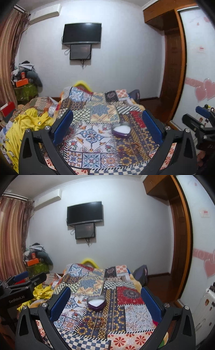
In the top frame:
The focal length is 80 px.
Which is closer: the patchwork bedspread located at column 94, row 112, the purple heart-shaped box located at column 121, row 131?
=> purple heart-shaped box
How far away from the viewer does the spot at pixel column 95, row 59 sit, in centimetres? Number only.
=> 150.6
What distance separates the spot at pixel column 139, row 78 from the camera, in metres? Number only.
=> 1.829
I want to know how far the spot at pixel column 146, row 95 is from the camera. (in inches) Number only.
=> 79.9
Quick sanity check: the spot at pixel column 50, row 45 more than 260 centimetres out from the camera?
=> No.
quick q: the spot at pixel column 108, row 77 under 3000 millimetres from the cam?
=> Yes.
